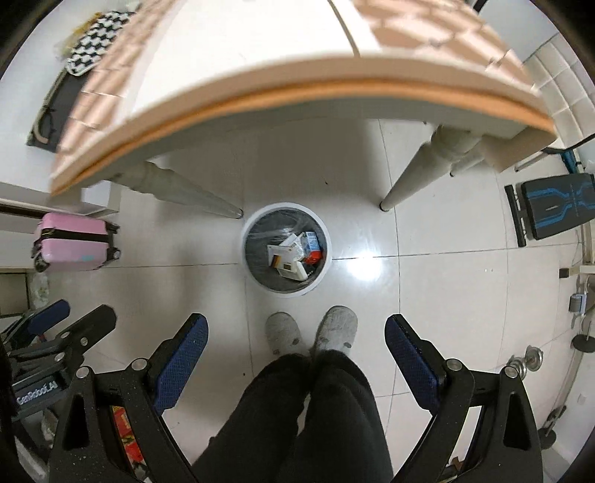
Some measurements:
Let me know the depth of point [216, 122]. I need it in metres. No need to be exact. I'd say 0.18 metres.
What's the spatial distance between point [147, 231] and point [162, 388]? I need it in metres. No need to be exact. 1.22 metres or so.
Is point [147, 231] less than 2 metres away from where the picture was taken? yes
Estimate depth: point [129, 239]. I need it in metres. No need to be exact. Its depth is about 1.04 metres.
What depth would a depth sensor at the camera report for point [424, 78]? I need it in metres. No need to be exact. The depth is 0.13 metres.
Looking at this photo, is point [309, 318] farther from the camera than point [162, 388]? yes
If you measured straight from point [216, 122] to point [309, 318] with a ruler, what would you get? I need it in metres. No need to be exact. I'd say 0.83 metres.
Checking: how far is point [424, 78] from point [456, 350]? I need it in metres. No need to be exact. The distance is about 1.13 metres.
